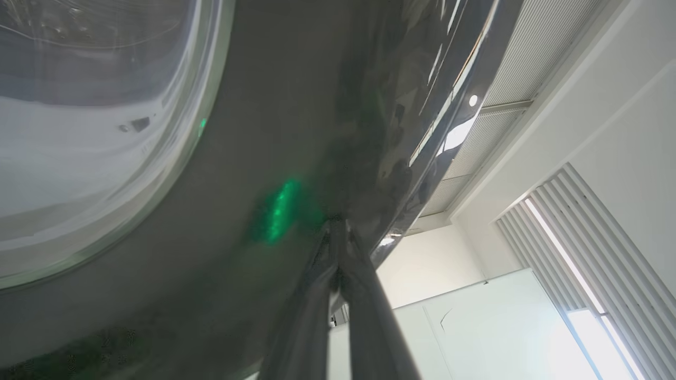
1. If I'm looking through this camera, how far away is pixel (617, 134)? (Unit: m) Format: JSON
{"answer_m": 1.64}
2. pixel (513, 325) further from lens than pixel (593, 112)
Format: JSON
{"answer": false}
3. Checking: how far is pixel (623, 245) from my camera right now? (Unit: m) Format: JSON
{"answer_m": 1.64}
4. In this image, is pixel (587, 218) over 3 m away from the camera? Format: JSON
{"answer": false}
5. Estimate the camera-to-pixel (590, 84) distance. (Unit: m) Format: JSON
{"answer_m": 1.70}
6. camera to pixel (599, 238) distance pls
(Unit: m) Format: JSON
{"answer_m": 1.78}
